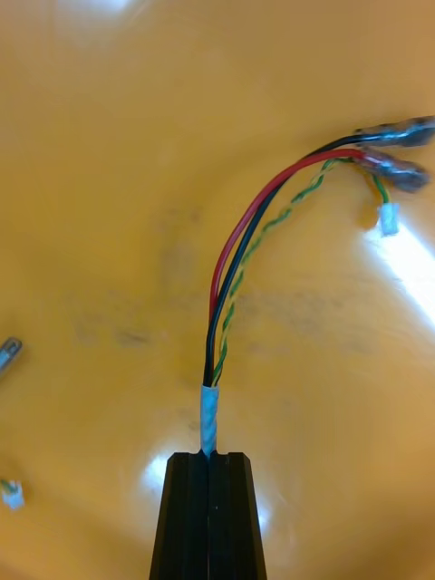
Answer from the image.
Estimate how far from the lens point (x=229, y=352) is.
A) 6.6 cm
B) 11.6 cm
B)
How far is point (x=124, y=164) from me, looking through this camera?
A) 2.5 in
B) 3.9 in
B)
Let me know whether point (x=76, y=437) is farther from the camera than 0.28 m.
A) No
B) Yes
A)
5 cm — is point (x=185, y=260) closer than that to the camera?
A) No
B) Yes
A)
